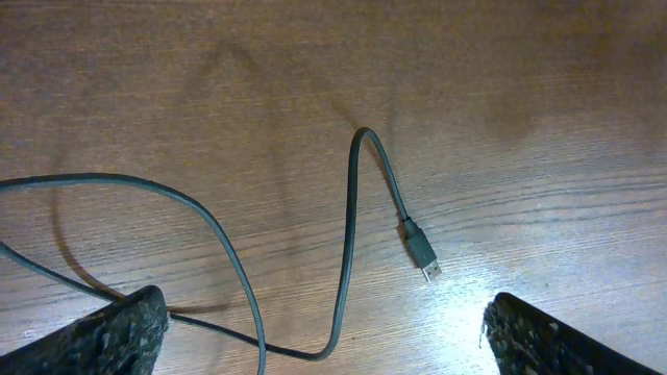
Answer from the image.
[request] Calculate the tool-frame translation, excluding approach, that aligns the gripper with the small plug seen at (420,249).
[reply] Go 6 cm to the right and 7 cm down.
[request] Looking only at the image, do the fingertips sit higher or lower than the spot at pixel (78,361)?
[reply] The fingertips are higher in the image.
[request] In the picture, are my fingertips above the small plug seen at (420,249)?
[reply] No.
